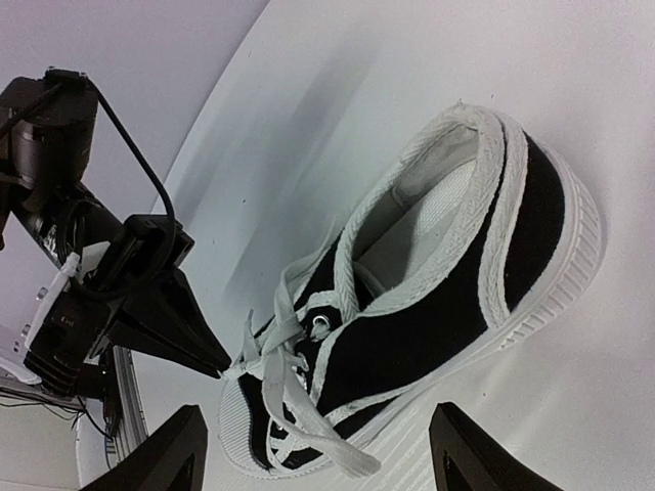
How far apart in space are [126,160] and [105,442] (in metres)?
0.521

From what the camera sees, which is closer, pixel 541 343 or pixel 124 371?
pixel 541 343

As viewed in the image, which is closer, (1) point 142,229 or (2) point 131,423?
(1) point 142,229

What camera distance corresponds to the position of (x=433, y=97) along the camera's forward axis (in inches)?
8.11

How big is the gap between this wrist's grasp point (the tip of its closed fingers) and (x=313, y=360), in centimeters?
3.6

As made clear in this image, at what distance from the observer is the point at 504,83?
169mm

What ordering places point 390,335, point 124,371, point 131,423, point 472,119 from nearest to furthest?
point 472,119 < point 390,335 < point 131,423 < point 124,371

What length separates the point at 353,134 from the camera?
0.253m

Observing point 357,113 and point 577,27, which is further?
point 357,113

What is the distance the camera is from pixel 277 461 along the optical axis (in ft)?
0.510

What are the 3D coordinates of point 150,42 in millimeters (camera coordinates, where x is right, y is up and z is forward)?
(-296, 357, 497)

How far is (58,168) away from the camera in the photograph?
0.168 metres

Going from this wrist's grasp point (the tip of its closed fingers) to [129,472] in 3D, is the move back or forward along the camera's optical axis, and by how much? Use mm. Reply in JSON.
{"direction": "back", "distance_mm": 37}

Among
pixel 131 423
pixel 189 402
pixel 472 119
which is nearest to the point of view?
pixel 472 119

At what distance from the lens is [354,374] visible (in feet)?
0.376

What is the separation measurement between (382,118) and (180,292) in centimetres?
18.7

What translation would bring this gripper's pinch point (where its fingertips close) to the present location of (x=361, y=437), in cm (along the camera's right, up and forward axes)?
(1.9, -3.2, 4.6)

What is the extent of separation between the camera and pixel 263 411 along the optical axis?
17.9 cm

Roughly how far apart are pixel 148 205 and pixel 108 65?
0.903 ft

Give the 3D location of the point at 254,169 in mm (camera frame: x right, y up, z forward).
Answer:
(-68, 80, 354)

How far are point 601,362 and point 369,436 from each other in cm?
10.9

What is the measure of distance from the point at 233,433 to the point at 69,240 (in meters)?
0.160

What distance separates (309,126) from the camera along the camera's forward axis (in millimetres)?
301

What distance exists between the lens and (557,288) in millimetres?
98

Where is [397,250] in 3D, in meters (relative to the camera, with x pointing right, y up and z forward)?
(0.034, -0.002, 0.153)

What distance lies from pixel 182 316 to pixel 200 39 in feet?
1.771

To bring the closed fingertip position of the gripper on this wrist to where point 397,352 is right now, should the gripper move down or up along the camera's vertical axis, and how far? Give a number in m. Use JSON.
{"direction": "up", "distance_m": 0.018}
